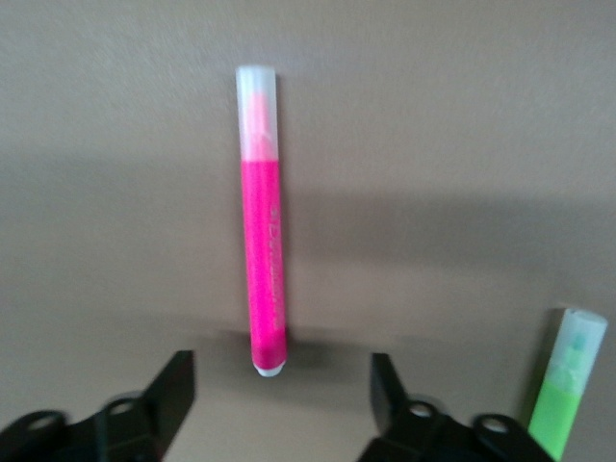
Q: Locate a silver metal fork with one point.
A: no silver metal fork in this image
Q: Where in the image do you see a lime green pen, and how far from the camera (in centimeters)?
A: 567,400, 16.6 cm
